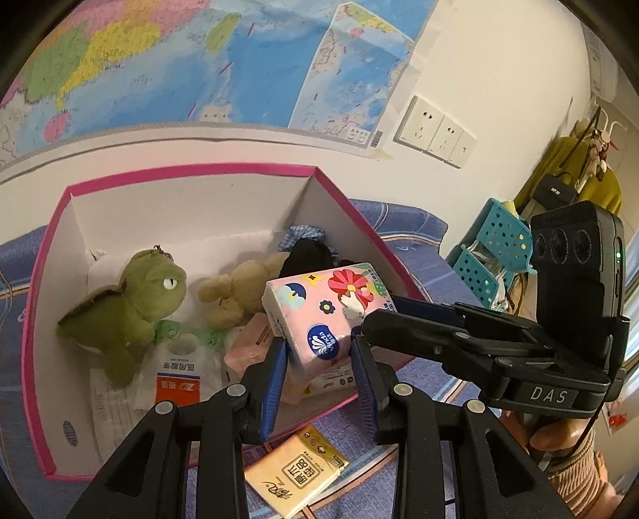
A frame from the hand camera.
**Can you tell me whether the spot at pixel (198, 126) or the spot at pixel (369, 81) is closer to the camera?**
spot at pixel (198, 126)

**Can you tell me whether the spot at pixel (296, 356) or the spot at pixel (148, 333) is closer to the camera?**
spot at pixel (296, 356)

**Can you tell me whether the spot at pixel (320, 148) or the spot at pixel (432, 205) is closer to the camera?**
spot at pixel (320, 148)

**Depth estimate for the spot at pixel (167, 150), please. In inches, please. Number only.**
7.9

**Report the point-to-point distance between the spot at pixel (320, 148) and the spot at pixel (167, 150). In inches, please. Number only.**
7.6

